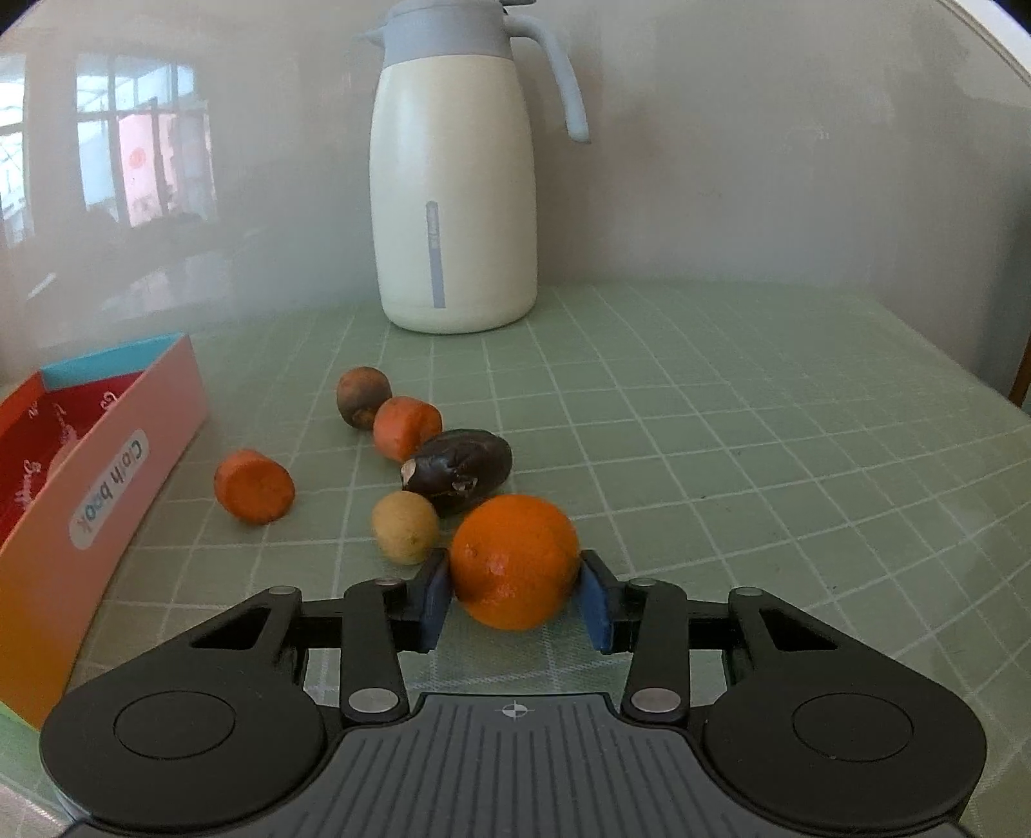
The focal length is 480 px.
If an object sitting exactly at the photo's centre swapped places with the box at (102, 489), which way would the box at (102, 489) move, right or left?
(a) left
(b) right
Answer: (b)
If this photo were printed mirror-reversed across a two-page spread, which page would the box at (102, 489) be on, right or left?
(a) right
(b) left
Answer: (a)
